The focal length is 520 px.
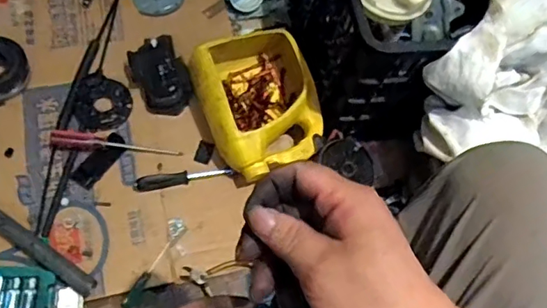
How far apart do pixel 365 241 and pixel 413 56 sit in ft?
1.587

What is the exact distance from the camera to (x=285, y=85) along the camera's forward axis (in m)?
0.931

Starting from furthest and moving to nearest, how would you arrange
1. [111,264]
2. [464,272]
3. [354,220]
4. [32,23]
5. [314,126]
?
1. [32,23]
2. [314,126]
3. [111,264]
4. [464,272]
5. [354,220]

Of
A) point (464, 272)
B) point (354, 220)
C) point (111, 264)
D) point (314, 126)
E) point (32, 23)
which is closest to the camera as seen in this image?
point (354, 220)

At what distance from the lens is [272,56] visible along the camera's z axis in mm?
883

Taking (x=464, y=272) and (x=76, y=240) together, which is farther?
(x=76, y=240)

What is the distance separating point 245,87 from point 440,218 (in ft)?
1.829

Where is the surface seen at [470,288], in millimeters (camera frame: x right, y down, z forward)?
(140, 95, 368)

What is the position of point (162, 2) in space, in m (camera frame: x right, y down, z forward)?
(-0.211, -0.288, 0.989)

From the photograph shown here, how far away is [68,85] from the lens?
889 millimetres

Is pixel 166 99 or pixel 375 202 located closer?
pixel 375 202

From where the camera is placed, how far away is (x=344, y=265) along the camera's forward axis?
266mm

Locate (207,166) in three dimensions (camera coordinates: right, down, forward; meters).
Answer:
(-0.109, 0.020, 0.853)

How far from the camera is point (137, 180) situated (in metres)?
0.814

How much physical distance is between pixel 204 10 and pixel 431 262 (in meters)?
0.732

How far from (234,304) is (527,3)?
0.665 metres

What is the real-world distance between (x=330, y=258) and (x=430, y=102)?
57.7cm

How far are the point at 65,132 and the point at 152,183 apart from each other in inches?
6.41

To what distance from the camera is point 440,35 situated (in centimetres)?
86.9

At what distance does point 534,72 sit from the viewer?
2.463ft

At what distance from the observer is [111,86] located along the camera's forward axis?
88.7cm

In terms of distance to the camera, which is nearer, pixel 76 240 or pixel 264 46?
pixel 76 240

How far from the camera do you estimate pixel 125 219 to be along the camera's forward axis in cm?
79.6
